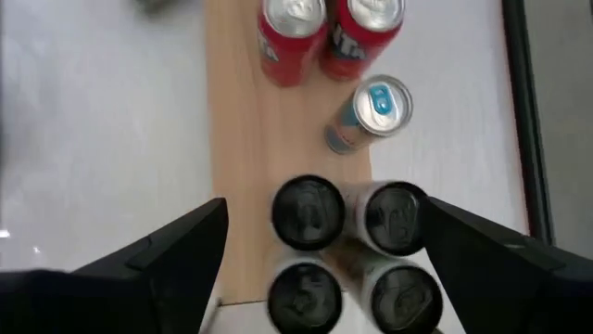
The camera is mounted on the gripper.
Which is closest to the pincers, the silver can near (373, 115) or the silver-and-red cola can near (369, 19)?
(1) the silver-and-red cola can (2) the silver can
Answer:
2
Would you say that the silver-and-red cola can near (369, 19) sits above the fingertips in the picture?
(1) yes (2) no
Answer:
1
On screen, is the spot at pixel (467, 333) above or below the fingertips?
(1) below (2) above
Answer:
1
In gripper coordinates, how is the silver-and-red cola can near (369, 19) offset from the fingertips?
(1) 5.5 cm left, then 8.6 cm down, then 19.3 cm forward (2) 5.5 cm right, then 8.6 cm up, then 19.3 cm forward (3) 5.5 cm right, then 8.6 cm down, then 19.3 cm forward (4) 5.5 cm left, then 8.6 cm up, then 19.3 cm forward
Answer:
2
